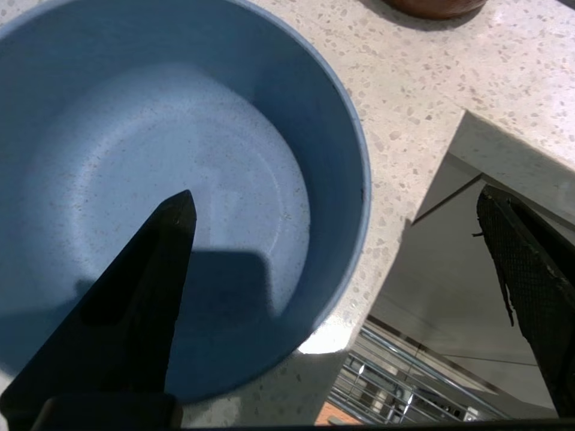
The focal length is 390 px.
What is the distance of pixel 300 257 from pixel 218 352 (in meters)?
0.052

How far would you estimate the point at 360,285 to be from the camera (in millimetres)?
162

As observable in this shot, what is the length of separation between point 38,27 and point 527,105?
0.750 ft

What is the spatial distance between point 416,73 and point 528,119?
67 mm

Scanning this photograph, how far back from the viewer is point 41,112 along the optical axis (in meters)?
0.149

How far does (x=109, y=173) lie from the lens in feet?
0.554

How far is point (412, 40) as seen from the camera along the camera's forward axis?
21.3cm

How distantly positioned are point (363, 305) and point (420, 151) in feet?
0.279

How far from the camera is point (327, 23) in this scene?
211mm

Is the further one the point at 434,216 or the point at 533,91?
the point at 434,216

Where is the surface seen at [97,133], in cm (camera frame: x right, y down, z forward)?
(-8.0, -3.5, 16.8)

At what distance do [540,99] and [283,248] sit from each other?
6.72 inches

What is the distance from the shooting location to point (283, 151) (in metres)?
0.177

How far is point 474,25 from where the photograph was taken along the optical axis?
222 mm

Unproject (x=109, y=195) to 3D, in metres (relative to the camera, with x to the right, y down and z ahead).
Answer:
(-0.075, -0.008, 0.167)

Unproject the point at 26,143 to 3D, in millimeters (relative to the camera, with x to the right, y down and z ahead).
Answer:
(-96, -27, 148)

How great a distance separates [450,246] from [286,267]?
23.2 centimetres

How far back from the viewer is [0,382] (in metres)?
0.144

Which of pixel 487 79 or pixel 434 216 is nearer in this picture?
pixel 487 79

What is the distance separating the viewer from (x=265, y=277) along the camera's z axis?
6.44 inches

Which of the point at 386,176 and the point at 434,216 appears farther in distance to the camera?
the point at 434,216
